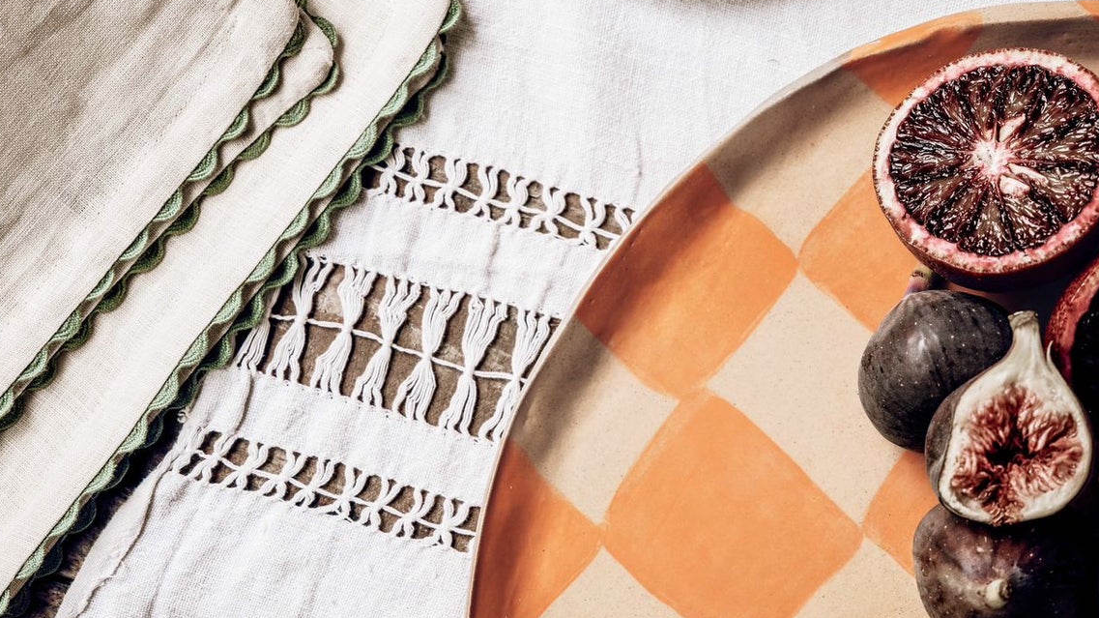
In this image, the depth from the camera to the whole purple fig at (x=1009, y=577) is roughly 51 centimeters.
